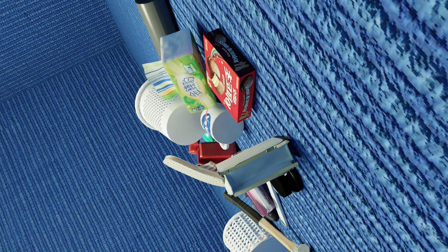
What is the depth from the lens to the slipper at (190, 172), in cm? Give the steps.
Edges: (163, 159), (223, 182)
Actual span across the view: about 21.7 cm
Span in the image = sqrt((223 - 163)^2 + (182 - 159)^2) = 64 px
Focal length: about 320 px
Distance from the camera = focal length * actual span / span in the image = 320 * 21.7 / 64 = 108.5 cm
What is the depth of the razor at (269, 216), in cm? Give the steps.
Edges: (252, 207), (277, 212)
Actual span across the view: about 8.6 cm
Span in the image = sqrt((277 - 252)^2 + (212 - 207)^2) = 25 px
Distance from the camera = focal length * actual span / span in the image = 320 * 8.6 / 25 = 110.1 cm
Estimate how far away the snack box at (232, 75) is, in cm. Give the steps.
Edges: (202, 38), (252, 104)
Actual span across the view: about 17.5 cm
Span in the image = sqrt((252 - 202)^2 + (104 - 38)^2) = 83 px
Distance from the camera = focal length * actual span / span in the image = 320 * 17.5 / 83 = 67.5 cm
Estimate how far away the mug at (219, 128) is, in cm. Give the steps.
Edges: (204, 110), (234, 141)
Actual span across the view: about 11.8 cm
Span in the image = sqrt((234 - 204)^2 + (141 - 110)^2) = 43 px
Distance from the camera = focal length * actual span / span in the image = 320 * 11.8 / 43 = 87.8 cm
